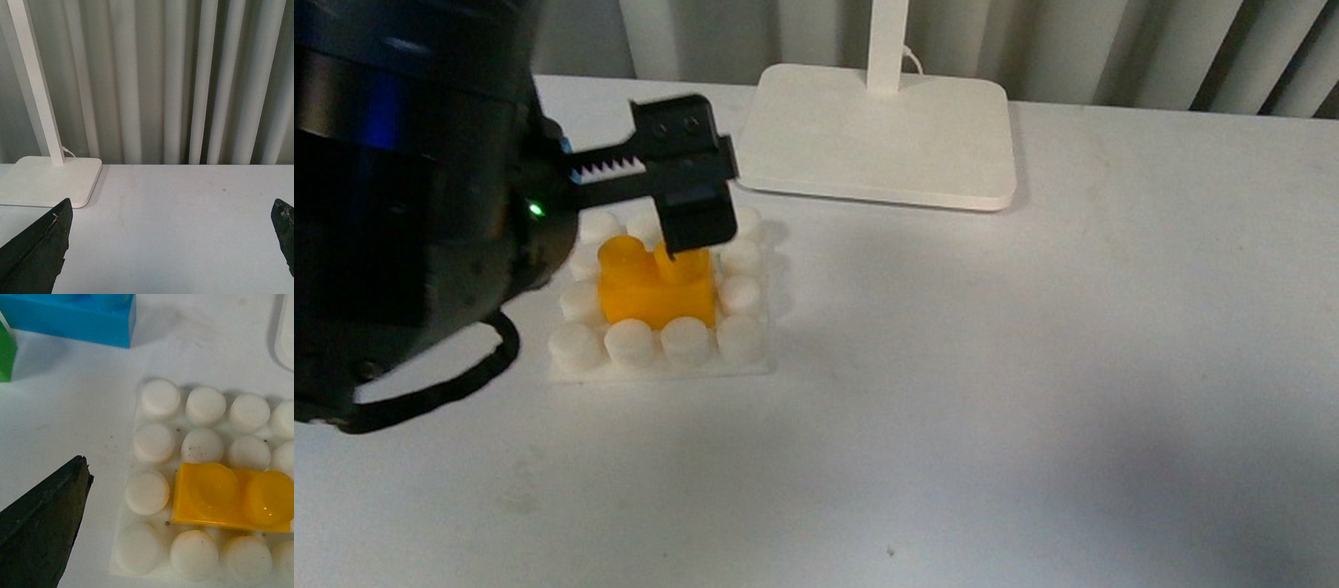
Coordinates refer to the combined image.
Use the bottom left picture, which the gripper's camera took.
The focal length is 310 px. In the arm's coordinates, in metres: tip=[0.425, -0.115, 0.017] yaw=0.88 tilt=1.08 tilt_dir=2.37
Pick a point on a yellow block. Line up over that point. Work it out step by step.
Yellow block: at (235, 496)
Going straight down, the gripper lands at: (180, 514)
Offset right in the image ≈ 0.026 m
Offset up in the image ≈ 0.006 m
Image right, in the arm's axes = (cos(yaw), sin(yaw)) = (cos(0.88), sin(0.88)) = (0.637, 0.771)
Image up, in the arm's axes = (-sin(yaw), cos(yaw)) = (-0.771, 0.637)
Move = offset right × image right + offset up × image up = 0.026 × (0.637, 0.771) + 0.006 × (-0.771, 0.637) = (0.012, 0.024) m
Target = tip + move = (0.425, -0.115) + (0.012, 0.024) = (0.437, -0.091) m
Distance to move = √(0.012² + 0.024²) = 0.027 m
Lined up already (within 0.02 m)? 0.027 ≥ 0.02, so no
